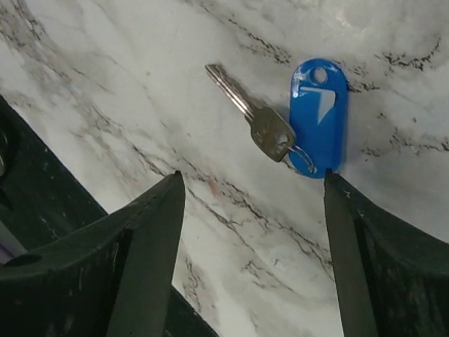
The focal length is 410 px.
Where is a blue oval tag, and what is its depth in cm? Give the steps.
Pixel: (319, 85)
Edge pixels: (315, 177), (320, 59)
Size in the image = sqrt((320 - 315)^2 + (177 - 59)^2) = 118 px
Real size ≈ 4.8 cm
Depth = focal length * real size / size in the image = 410 * 4.8 / 118 = 16.7 cm
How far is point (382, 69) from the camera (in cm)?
14.3
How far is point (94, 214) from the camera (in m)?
0.27
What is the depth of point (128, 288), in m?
0.09
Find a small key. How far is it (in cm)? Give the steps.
Pixel: (272, 134)
Edge pixels: (205, 67), (288, 150)
Size in the image = sqrt((288 - 205)^2 + (150 - 67)^2) = 117 px
Real size ≈ 5.2 cm
Depth = focal length * real size / size in the image = 410 * 5.2 / 117 = 18.2 cm
